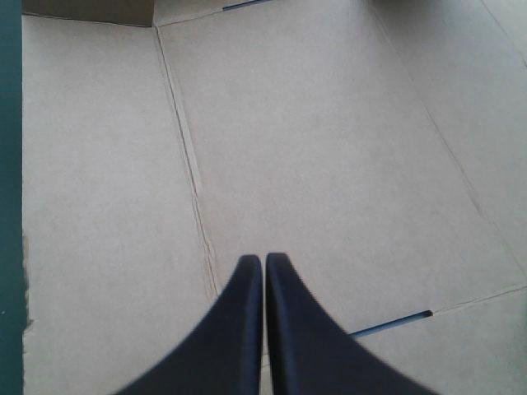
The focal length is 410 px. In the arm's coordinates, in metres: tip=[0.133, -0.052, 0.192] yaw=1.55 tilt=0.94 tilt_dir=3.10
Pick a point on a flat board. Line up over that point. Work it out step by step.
Flat board: pixel (330, 156)
Going straight down, the gripper lands at: (260, 372)
Offset right in the image ~ 0.065 m
Offset up in the image ~ 0.165 m
Image right, in the arm's axes = (cos(yaw), sin(yaw)) = (cos(1.55), sin(1.55)) = (0.021, 1.000)
Image up, in the arm's axes = (-sin(yaw), cos(yaw)) = (-1.000, 0.021)
Move = offset right * image right + offset up * image up = 0.065 * (0.021, 1.000) + 0.165 * (-1.000, 0.021) = (-0.164, 0.068) m
Target = tip + move = (0.133, -0.052) + (-0.164, 0.068) = (-0.031, 0.016) m
Distance to move = sqrt((-0.164)**2 + 0.068**2) = 0.178 m
Lined up already (within 0.02 m)? 0.178 >= 0.02, so no
